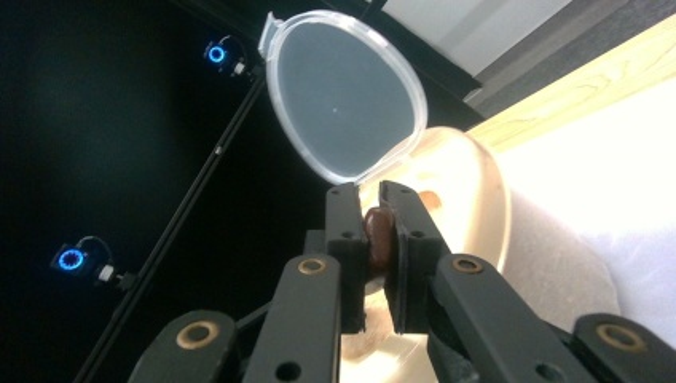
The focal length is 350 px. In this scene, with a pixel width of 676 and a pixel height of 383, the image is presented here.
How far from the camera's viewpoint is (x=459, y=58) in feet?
6.462

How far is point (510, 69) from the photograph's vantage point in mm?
1881

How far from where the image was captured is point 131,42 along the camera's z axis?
1244mm

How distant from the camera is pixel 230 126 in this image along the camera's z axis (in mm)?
1325

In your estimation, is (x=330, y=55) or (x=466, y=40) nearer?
(x=330, y=55)

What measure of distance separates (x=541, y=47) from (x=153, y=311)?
204.8 cm

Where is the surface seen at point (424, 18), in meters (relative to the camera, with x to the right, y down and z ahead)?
(0.458, -0.903, 1.807)

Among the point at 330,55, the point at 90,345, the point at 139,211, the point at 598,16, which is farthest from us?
the point at 598,16

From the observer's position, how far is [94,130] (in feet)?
3.690

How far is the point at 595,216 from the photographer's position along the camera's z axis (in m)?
0.270

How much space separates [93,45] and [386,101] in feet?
4.475

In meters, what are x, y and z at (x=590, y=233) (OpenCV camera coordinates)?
(0.197, 0.033, 0.267)

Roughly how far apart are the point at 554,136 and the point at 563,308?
9.11 inches

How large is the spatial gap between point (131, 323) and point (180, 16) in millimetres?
1133

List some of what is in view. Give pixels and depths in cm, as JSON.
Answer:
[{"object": "handle", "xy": [380, 236], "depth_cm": 9.0}]

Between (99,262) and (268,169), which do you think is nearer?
(99,262)

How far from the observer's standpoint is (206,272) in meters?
1.171

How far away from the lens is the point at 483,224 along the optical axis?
16.3 cm
